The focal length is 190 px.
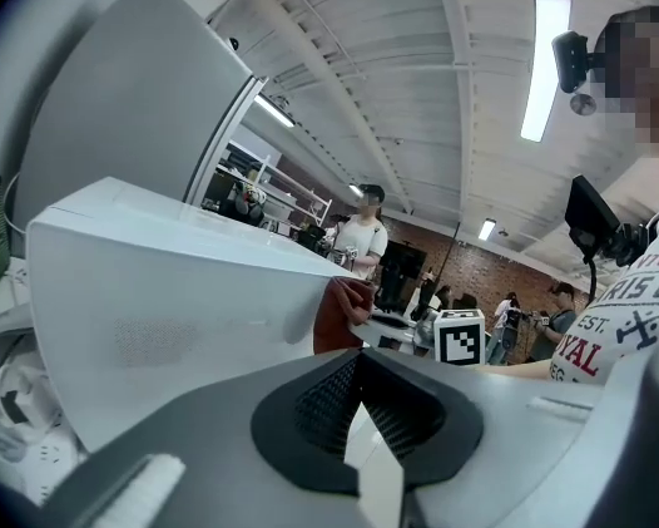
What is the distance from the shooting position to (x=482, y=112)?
1.224 m

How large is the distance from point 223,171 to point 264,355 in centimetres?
330.5

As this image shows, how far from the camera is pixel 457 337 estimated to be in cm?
18.5

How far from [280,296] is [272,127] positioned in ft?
13.965

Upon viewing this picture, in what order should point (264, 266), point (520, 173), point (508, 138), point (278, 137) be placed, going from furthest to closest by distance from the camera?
1. point (278, 137)
2. point (520, 173)
3. point (508, 138)
4. point (264, 266)

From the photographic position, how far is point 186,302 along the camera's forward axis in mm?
141

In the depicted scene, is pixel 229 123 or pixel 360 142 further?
pixel 360 142

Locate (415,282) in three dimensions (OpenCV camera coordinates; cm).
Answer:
(202.2, 45.7, 417.5)

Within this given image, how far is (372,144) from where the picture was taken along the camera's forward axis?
273.3 cm

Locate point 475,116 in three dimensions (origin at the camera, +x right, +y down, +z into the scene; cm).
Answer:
(150.0, -159.6, 132.9)

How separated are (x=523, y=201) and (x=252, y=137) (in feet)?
17.678

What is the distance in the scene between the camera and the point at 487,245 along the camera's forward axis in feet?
11.887

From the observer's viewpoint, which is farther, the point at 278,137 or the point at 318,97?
the point at 278,137

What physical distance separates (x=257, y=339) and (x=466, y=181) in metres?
3.261

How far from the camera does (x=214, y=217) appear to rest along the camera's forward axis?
1.103 feet

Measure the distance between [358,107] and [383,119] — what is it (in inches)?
15.56

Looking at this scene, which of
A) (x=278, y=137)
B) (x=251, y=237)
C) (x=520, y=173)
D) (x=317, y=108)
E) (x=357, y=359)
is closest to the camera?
(x=357, y=359)

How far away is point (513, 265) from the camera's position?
10.728 feet

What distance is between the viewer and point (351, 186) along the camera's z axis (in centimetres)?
419.6

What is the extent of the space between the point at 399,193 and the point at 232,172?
3.356 meters

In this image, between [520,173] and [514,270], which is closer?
[520,173]

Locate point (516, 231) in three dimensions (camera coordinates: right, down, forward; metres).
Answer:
(3.916, -0.686, 2.830)

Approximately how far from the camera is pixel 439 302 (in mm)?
1594
